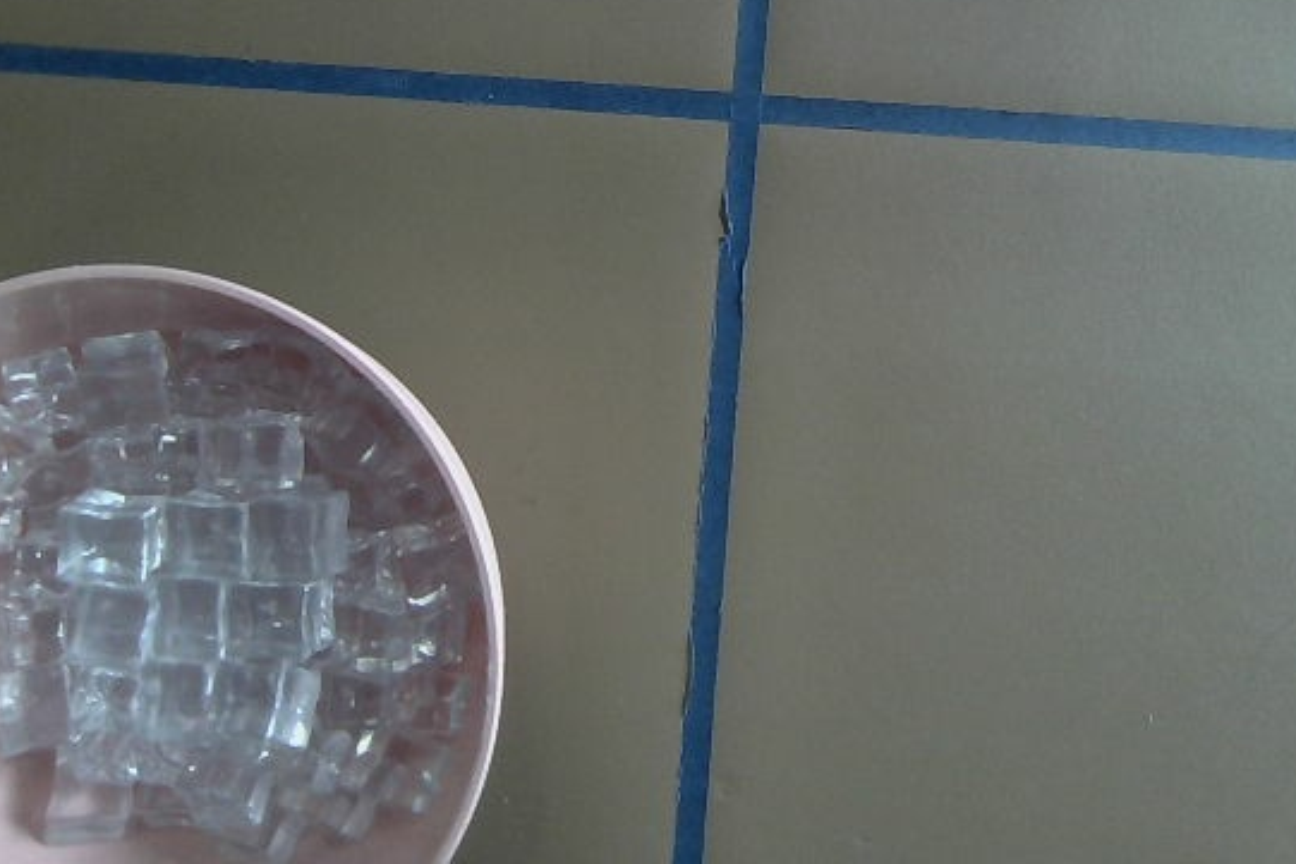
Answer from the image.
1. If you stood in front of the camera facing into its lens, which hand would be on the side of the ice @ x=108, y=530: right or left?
right
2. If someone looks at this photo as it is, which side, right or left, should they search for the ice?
left
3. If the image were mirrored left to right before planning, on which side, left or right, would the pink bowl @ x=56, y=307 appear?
right
